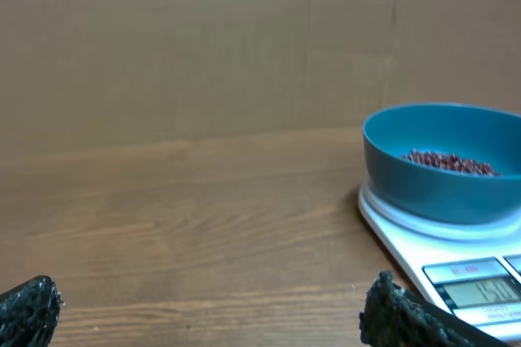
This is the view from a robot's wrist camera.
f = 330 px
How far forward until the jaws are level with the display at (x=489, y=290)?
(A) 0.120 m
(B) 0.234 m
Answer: A
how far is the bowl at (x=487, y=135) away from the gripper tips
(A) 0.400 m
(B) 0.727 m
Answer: A
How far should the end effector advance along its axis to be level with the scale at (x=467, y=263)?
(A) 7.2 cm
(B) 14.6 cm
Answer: B
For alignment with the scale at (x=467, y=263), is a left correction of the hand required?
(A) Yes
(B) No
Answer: B
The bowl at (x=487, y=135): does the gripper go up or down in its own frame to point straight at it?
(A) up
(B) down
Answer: B
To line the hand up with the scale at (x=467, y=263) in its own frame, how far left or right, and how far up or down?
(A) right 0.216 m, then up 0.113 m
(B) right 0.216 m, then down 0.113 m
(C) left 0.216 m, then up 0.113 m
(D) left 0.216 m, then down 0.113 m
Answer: B
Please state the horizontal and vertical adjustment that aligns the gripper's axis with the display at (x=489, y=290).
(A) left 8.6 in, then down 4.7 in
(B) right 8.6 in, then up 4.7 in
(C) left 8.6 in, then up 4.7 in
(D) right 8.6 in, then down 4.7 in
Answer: D
